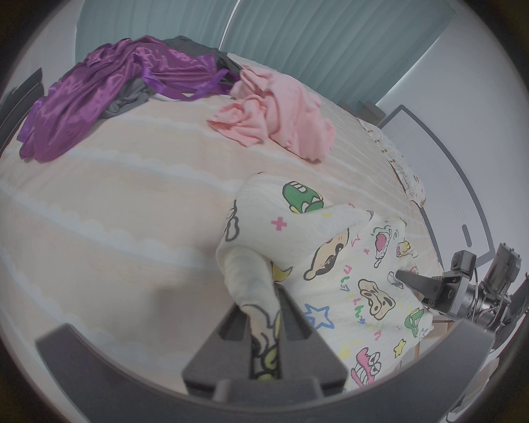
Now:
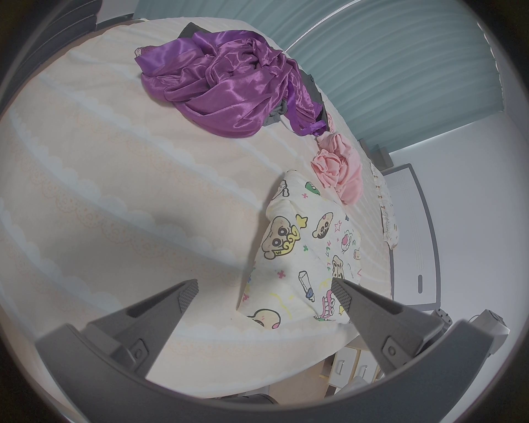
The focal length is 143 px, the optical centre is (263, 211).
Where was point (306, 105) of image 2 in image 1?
[184, 64]
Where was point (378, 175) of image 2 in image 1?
[372, 129]
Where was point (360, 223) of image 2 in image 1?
[362, 185]
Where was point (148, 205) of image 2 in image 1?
out of view
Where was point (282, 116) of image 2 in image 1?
[158, 94]
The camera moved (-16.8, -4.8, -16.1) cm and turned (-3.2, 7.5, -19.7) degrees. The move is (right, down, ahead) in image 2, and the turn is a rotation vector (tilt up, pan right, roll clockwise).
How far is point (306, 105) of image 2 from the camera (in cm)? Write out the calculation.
Match in image 1: (184, 64)
Lens distortion: too large to triangulate
Depth ≈ 29.2 cm
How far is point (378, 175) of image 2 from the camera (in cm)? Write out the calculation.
Match in image 1: (372, 129)
Lens distortion: too large to triangulate
Depth ≈ 108.4 cm
